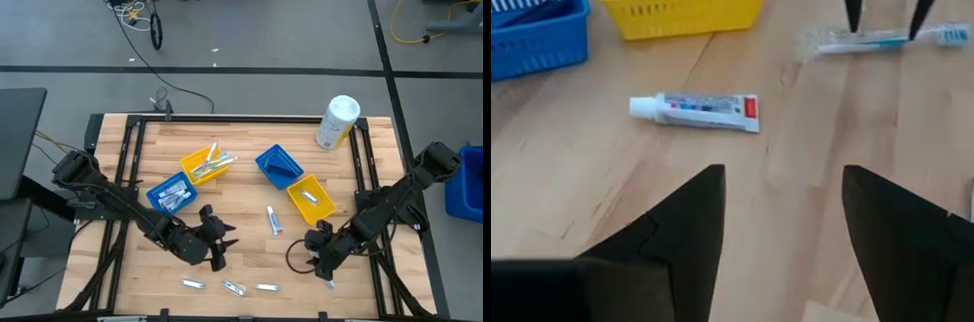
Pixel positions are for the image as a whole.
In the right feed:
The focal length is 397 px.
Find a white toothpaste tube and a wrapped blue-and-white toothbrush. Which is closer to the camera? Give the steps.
White toothpaste tube: pixel (695, 110), depth ≈ 30.3 cm
Wrapped blue-and-white toothbrush: pixel (888, 40), depth ≈ 38.5 cm
Depths: 30.3 < 38.5
Answer: white toothpaste tube
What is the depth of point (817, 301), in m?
0.240
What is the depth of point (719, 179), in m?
0.096
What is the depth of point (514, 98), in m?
0.321
